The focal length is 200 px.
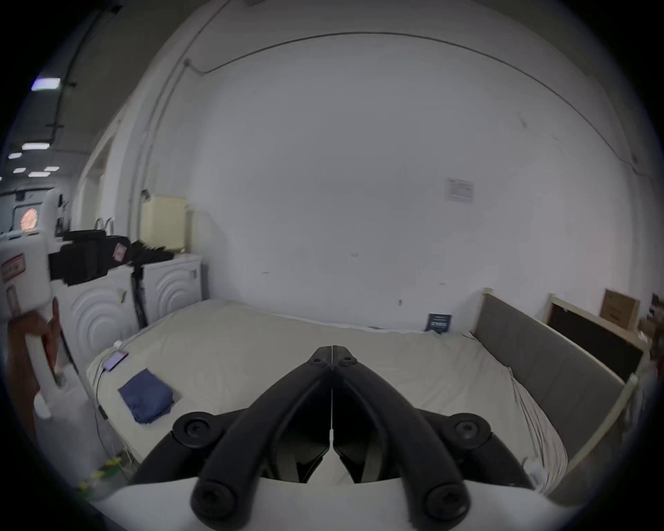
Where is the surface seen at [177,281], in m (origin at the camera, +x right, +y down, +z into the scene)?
(-1.153, 0.121, 1.171)

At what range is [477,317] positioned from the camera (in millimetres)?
1094

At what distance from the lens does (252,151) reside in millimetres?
1338

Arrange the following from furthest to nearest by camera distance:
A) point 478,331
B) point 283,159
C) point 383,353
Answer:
1. point 283,159
2. point 478,331
3. point 383,353

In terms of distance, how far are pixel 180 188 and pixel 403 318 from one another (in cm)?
240.1

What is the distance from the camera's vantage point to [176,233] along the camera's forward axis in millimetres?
1334

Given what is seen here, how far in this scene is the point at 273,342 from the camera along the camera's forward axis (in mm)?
951

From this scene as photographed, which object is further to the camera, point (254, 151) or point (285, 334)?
point (254, 151)

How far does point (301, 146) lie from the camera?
1.26m

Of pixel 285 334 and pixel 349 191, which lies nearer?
pixel 285 334

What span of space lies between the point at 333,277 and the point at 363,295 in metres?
0.24

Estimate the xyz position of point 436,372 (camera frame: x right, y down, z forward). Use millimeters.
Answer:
(482, 495, 738)

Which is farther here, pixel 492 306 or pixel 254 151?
pixel 254 151

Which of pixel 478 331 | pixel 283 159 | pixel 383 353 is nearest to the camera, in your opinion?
pixel 383 353

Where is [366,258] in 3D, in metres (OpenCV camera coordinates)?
(0.225, -0.046, 1.278)

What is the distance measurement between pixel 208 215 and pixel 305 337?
135.3 cm

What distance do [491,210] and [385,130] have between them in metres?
0.94

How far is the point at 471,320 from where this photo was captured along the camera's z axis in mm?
1174

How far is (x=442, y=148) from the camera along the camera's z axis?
107.3 centimetres

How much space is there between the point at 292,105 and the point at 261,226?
1.04 m

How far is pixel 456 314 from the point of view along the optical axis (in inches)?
47.28

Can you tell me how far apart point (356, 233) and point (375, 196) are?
280mm

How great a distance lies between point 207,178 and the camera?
1.46 metres
